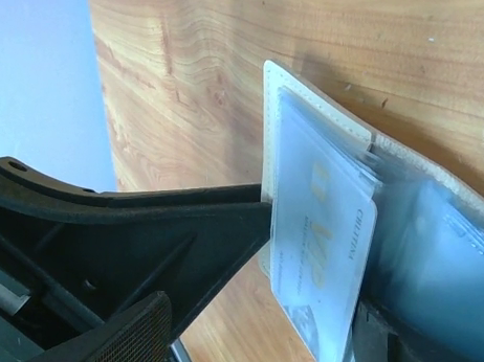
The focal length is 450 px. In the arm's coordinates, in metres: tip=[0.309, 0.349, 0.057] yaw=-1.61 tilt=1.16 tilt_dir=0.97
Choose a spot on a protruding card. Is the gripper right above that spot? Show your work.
Protruding card: pixel (321, 242)
Going straight down, the gripper lands at: (310, 291)
Error right in the image ≈ 0.009 m
Error up in the image ≈ 0.021 m
Image right, in the arm's axes = (cos(yaw), sin(yaw)) = (cos(-1.61), sin(-1.61)) = (-0.039, -0.999)
Image up, in the arm's axes = (-sin(yaw), cos(yaw)) = (0.999, -0.039)
Move = error right × image right + error up × image up = 0.009 × (-0.039, -0.999) + 0.021 × (0.999, -0.039) = (0.021, -0.010) m
New position = tip + move = (0.309, 0.349) + (0.021, -0.010) = (0.330, 0.339) m
Distance to move = √(0.021² + (-0.010)²) = 0.023 m
Lined up (within 0.02 m)? 0.023 ≥ 0.02, so no
